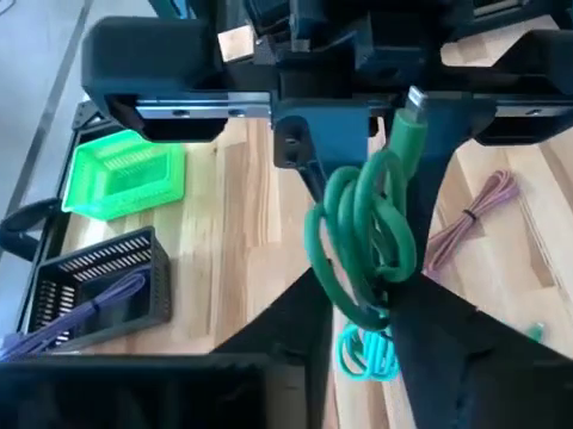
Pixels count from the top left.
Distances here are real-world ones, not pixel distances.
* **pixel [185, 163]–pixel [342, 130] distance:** 0.49 meters
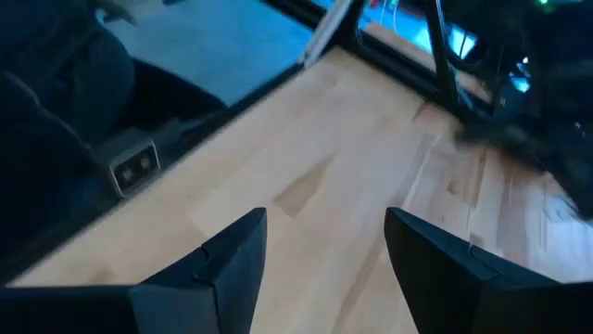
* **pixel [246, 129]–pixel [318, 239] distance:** 0.16 meters
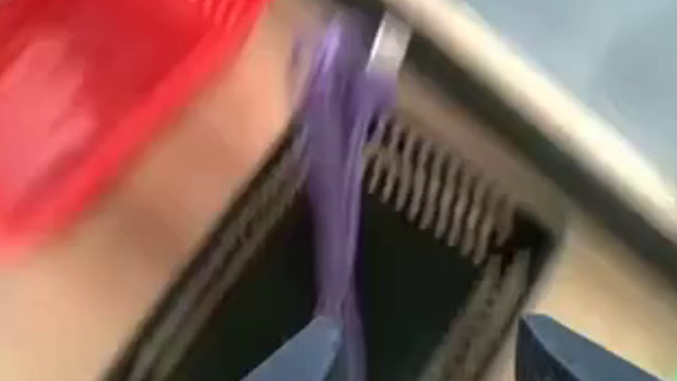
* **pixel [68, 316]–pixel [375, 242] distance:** 0.13 meters
